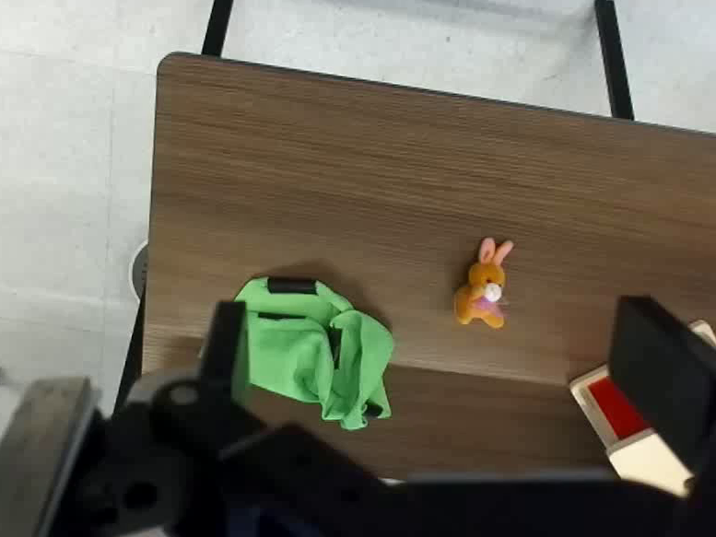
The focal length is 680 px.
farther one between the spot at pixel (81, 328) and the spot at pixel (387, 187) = spot at pixel (81, 328)
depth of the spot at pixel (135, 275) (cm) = 149
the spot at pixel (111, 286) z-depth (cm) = 152
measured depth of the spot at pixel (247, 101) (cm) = 61
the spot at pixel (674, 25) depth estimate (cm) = 126
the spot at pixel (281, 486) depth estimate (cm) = 8
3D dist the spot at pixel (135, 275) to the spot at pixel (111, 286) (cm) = 8
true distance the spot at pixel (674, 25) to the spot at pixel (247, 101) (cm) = 98
